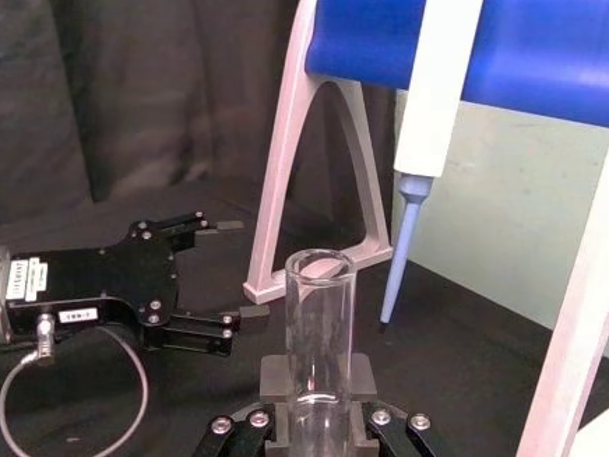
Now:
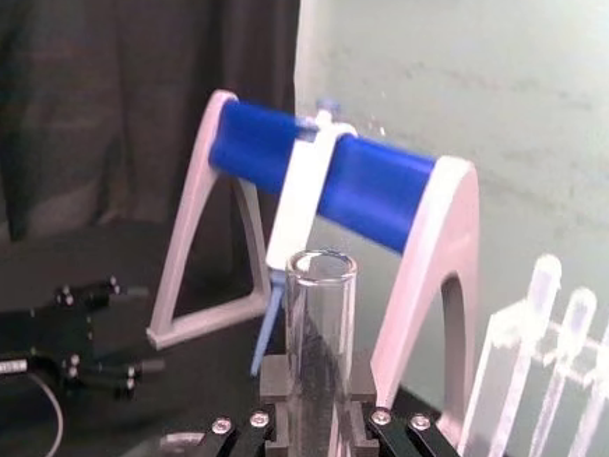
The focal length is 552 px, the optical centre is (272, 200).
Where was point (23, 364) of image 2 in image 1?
[92, 313]
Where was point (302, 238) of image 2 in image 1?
[444, 131]
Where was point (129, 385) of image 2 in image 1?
[225, 335]
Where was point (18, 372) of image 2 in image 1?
[87, 322]
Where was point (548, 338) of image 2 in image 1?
out of view
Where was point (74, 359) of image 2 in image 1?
[155, 304]
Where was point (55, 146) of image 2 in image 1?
[131, 95]
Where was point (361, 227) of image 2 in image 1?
[533, 101]
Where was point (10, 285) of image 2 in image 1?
[93, 246]
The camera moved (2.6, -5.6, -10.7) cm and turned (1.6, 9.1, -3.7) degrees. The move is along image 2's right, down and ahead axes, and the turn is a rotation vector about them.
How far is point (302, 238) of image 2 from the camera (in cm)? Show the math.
In image 1: (444, 131)
Lens distortion: small
With the camera's turn undone = (444, 131) rotated by (-1.6, -9.1, 3.7) degrees = (355, 157)
Disparity in y = 157 - 238 = -81 px
Pixels from centre = 157 - 200 = -43 px
Depth = (focal length * move down - pixels from centre * move ahead) / disparity = (552 * (-5.6) - (-43) * (-10.7)) / (-81) = (-3091.2 - 460.1) / (-81) = -3551.3 / (-81) = 43.8 cm
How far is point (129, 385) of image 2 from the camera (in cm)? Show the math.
In image 1: (225, 335)
Lens distortion: small
With the camera's turn undone = (225, 335) rotated by (-1.6, -9.1, 3.7) degrees = (125, 349)
Disparity in y = 349 - 385 = -36 px
Pixels from centre = 349 - 200 = 149 px
Depth = (focal length * move down - pixels from centre * move ahead) / disparity = (552 * (-5.6) - 149 * (-10.7)) / (-36) = (-3091.2 - (-1594.3)) / (-36) = -1496.9 / (-36) = 41.6 cm
